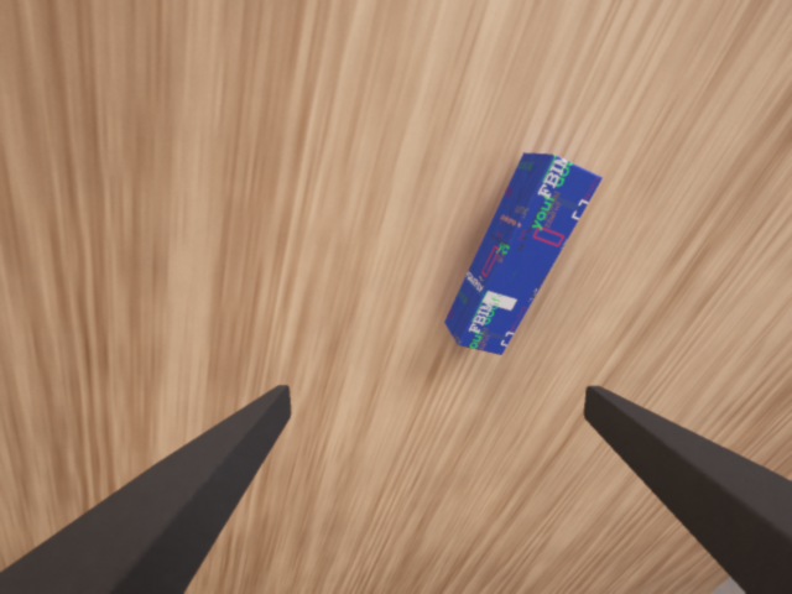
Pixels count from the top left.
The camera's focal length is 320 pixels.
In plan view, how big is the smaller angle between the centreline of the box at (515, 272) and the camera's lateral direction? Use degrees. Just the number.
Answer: 70
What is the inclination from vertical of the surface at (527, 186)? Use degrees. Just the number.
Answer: 0
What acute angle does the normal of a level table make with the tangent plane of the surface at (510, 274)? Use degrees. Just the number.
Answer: 90
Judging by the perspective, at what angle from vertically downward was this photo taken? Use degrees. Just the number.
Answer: 27
